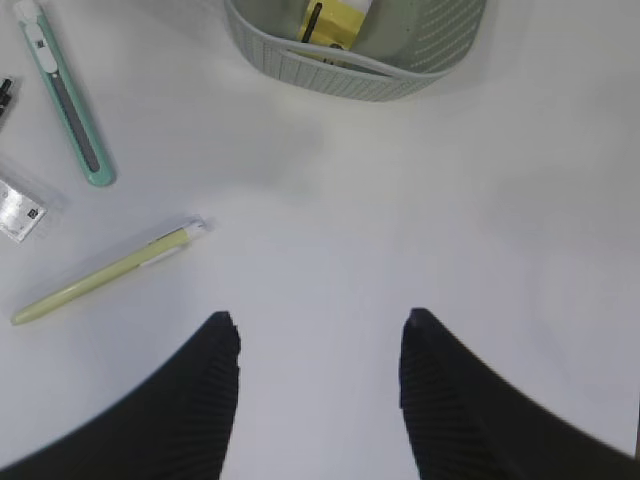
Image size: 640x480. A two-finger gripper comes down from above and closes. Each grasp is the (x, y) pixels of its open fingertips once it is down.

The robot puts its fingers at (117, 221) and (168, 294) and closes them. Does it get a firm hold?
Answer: Yes

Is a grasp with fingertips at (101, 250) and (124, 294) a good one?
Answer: Yes

